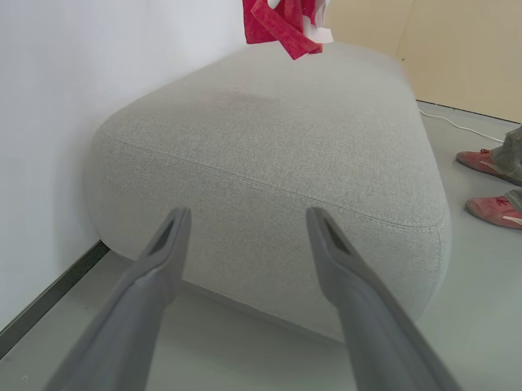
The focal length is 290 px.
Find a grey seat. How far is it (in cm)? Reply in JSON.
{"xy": [291, 141], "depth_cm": 41.2}
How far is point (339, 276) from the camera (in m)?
0.075
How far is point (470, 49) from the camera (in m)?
1.442
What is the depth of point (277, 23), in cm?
41.7
